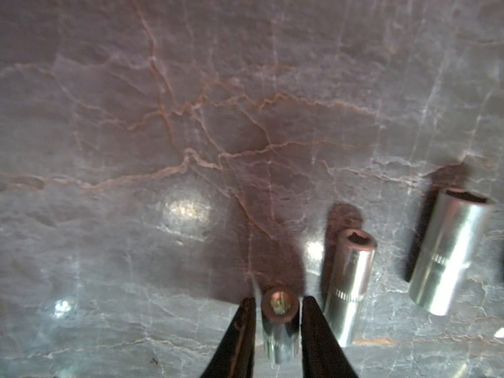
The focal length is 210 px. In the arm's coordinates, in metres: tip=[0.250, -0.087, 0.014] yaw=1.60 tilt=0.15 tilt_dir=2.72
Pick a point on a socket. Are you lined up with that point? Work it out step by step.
Socket: at (279, 327)
Spot straight below the gripper: (278, 307)
Error right in the picture ≈ 0.000 m
Error up in the picture ≈ 0.001 m
Picture right, in the arm's axes = (cos(yaw), sin(yaw)) = (cos(1.60), sin(1.60)) = (-0.029, 1.000)
Picture up, in the arm's axes = (-sin(yaw), cos(yaw)) = (-1.000, -0.029)
Move = error right · picture right + error up · picture up = 0.000 · (-0.029, 1.000) + 0.001 · (-1.000, -0.029) = (-0.001, 0.000) m
Goal = tip + move = (0.250, -0.087) + (-0.001, 0.000) = (0.249, -0.087) m
Length of the move = √((-0.001)² + 0.000²) = 0.001 m
Lined up (within 0.02 m)? 0.001 < 0.02, so yes
